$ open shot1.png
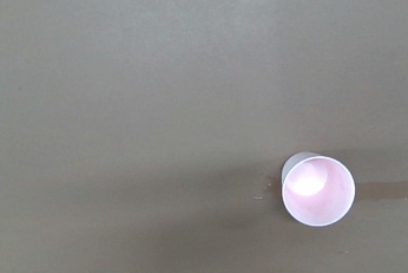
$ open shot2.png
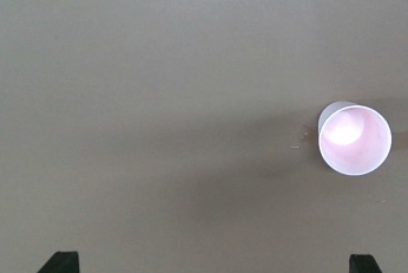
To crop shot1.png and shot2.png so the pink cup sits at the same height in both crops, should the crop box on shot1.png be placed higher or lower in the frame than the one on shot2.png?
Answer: lower
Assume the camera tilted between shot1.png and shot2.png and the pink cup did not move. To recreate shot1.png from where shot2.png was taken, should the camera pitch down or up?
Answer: up
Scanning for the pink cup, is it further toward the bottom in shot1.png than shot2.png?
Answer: yes
